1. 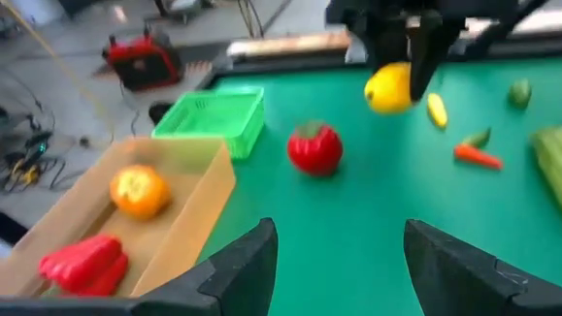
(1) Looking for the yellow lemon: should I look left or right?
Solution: right
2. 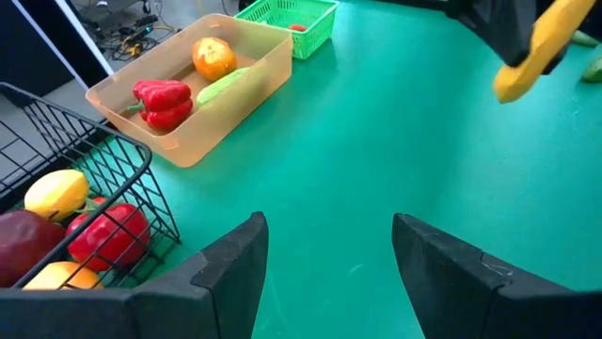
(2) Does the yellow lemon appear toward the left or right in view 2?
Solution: left
